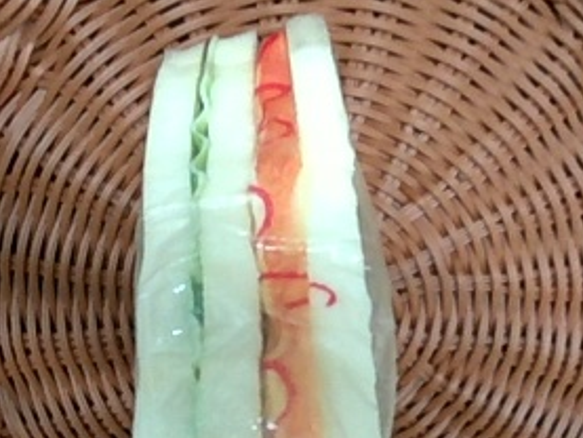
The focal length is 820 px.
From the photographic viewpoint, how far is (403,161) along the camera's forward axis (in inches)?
9.72

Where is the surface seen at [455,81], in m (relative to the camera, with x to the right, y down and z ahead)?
(0.048, -0.039, 0.244)

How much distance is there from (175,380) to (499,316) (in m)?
0.128

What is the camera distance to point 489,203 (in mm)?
249

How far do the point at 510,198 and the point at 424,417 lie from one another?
0.073 meters

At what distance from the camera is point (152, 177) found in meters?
0.191

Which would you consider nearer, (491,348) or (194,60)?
(194,60)

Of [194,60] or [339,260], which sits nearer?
[339,260]

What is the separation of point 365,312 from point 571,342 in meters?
0.113

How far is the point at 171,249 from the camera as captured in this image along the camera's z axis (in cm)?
17.7

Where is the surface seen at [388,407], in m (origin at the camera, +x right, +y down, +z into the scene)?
(0.019, 0.038, 0.162)

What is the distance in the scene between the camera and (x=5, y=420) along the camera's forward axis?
0.841 ft

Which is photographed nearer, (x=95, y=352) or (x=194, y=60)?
(x=194, y=60)

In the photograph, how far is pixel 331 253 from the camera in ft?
0.559

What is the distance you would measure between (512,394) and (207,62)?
0.138m

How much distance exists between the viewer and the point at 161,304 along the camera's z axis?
0.170 m

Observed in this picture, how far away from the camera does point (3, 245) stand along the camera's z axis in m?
0.250
